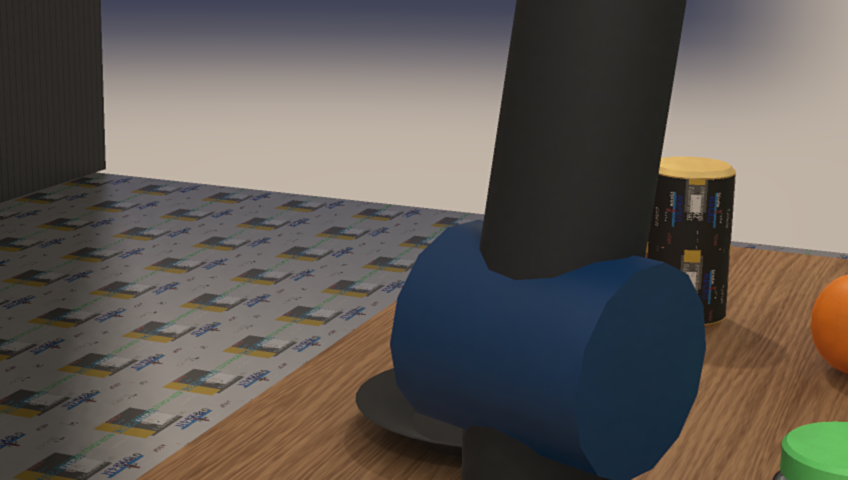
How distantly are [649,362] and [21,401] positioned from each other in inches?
126.34

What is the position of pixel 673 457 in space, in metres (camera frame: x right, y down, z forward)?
(0.149, 0.130, 0.930)

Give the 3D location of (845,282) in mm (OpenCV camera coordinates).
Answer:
(289, 29, 1065)

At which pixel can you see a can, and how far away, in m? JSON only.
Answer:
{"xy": [695, 226], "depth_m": 1.154}

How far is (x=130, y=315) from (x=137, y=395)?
65.0cm

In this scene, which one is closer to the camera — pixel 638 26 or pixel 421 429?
pixel 638 26

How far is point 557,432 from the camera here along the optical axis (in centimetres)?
59.7

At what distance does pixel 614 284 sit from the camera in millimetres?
594

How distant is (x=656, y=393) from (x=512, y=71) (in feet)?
0.466

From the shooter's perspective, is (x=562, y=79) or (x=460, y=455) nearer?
(x=562, y=79)

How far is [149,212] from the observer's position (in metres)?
5.494

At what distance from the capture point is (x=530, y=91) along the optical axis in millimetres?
612

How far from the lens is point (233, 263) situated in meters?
4.857

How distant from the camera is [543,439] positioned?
1.992 ft

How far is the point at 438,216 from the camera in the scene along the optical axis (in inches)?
217.48

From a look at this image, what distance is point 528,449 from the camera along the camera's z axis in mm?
623

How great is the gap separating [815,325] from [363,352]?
0.316 meters

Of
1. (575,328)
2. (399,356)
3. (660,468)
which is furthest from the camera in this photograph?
(660,468)
